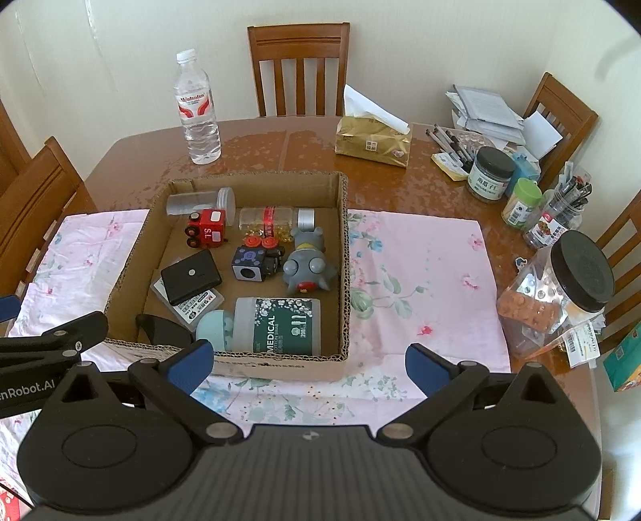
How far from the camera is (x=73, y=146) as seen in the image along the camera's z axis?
1235 millimetres

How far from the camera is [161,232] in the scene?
371mm

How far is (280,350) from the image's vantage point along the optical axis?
26.5 cm

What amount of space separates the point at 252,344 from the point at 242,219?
15.8 cm

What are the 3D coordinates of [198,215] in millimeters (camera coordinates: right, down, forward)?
(-137, -73, 343)

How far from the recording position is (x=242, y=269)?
12.96 inches

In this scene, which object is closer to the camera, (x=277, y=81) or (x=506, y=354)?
(x=506, y=354)

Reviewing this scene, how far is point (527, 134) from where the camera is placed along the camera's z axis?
895mm

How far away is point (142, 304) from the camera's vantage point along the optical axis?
1.079ft

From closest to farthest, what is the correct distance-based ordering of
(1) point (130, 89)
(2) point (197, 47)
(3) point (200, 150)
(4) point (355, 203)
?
(4) point (355, 203) < (3) point (200, 150) < (2) point (197, 47) < (1) point (130, 89)

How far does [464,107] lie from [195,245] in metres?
1.080

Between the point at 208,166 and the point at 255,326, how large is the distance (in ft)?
1.224

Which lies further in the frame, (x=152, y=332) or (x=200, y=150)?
(x=200, y=150)

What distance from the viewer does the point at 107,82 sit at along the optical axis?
964 mm

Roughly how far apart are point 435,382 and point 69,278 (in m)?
0.521

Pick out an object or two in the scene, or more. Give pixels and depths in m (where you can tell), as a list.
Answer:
- water bottle (197, 110)
- tissue pack (373, 138): 0.463 m
- red toy truck (206, 233): 0.351 m
- cardboard box (345, 225): 0.318 m
- big black-lidded jar (561, 289): 0.216 m
- black case (190, 277): 0.324 m

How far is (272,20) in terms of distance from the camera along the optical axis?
32.83 inches

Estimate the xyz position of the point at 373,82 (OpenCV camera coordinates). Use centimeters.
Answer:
(26.6, -81.6, 105.2)
